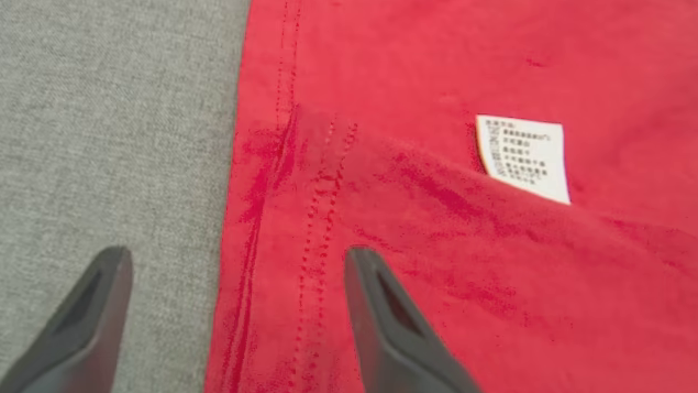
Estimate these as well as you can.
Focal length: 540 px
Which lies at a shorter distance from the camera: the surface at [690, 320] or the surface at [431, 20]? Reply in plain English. Checking the surface at [690, 320] against the surface at [431, 20], the one with less depth is the surface at [690, 320].
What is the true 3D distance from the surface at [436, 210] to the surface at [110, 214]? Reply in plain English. The distance of the surface at [436, 210] from the surface at [110, 214] is about 8.7 centimeters.
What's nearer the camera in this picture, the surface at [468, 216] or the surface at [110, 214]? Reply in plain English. Of the surface at [110, 214] and the surface at [468, 216], the one nearer the lens is the surface at [110, 214].
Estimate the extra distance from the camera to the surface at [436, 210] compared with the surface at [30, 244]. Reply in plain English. Relative to the surface at [30, 244], the surface at [436, 210] is further back by 3.9 centimeters.
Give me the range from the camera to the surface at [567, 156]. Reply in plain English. The distance between the lens and the surface at [567, 156] is 18.8 centimeters.
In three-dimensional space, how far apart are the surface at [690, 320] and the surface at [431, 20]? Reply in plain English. In the real scene, the surface at [690, 320] and the surface at [431, 20] are separated by 12.6 centimeters, point to point.
